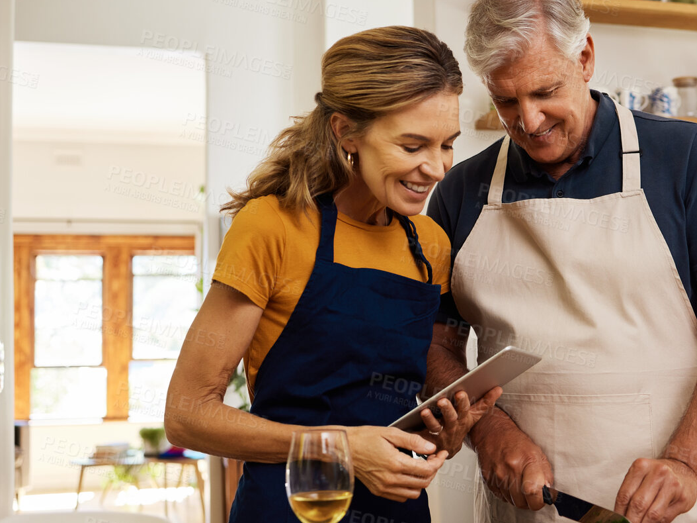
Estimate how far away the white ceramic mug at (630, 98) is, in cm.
345.5
